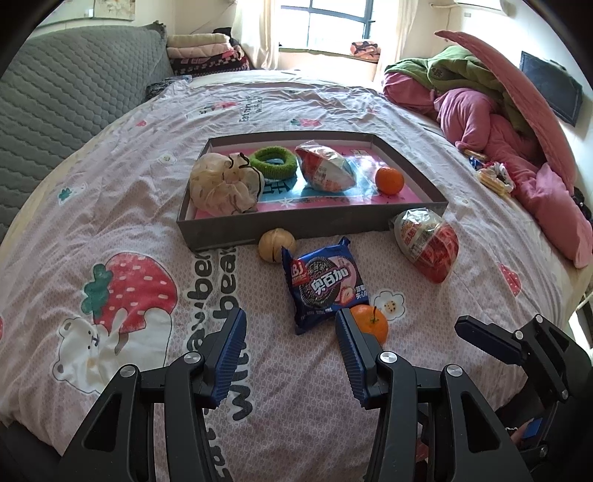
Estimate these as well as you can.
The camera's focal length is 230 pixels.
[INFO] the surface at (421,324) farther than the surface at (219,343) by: 8.4 centimetres
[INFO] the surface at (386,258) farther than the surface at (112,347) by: 7.7 centimetres
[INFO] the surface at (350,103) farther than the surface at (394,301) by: 43.1 centimetres
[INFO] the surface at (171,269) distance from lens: 18.9 centimetres
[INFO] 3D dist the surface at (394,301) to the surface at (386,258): 4.6 centimetres
